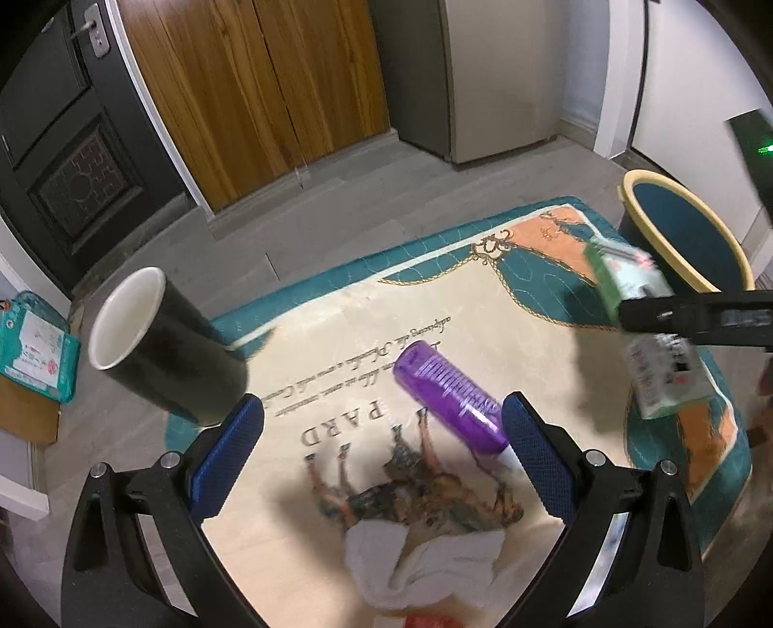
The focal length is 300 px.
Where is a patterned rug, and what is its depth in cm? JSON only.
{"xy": [435, 300], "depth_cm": 24.5}
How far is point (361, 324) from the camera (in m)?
0.241
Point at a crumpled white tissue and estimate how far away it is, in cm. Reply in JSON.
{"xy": [421, 565], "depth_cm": 12.7}
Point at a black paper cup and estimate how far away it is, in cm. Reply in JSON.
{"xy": [164, 348], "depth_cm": 14.3}
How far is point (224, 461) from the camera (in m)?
0.073
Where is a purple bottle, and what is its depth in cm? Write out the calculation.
Position in the image: (450, 396)
Edges: (447, 426), (481, 388)
Apparent size = sqrt((481 - 447)^2 + (426 - 388)^2) = 51 px
Actual size: about 3.2 cm
Depth = focal length * actual size / apparent size = 300 * 3.2 / 51 = 18.8 cm
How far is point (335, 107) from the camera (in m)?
0.665
